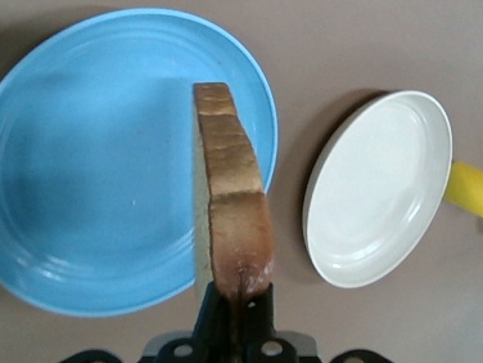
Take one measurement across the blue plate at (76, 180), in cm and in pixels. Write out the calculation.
Real size ≈ 19.8 cm
Edge pixels: (12, 291), (216, 26)
Size in the image = √((216 − 12)² + (291 − 26)²) = 334 px
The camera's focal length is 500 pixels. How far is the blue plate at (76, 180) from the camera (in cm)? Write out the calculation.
Distance from the camera = focal length × real size ÷ size in the image = 500 × 19.8 ÷ 334 = 29.6 cm
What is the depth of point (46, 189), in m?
0.298
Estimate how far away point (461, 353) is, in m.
0.798
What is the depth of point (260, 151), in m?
0.377
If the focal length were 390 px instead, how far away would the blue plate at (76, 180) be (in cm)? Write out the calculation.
Distance from the camera = focal length × real size ÷ size in the image = 390 × 19.8 ÷ 334 = 23.1 cm
